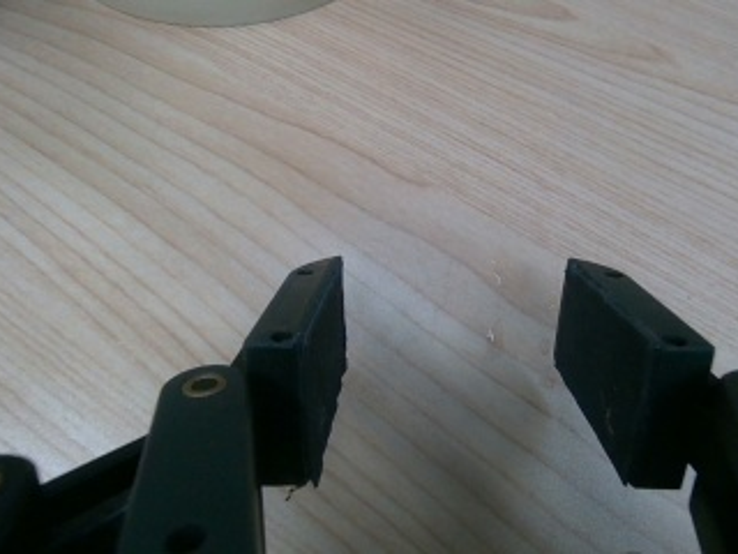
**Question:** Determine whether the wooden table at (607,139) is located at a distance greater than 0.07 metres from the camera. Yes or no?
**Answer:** Yes.

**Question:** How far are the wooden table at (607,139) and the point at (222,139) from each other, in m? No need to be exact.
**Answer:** About 0.12 metres.

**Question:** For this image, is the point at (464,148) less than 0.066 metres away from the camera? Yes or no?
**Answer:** No.

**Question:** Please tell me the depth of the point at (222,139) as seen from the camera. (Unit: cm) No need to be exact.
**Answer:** About 15 centimetres.

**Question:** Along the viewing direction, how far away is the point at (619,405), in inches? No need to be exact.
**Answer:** About 3 inches.

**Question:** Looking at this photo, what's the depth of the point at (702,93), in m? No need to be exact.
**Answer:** About 0.16 metres.

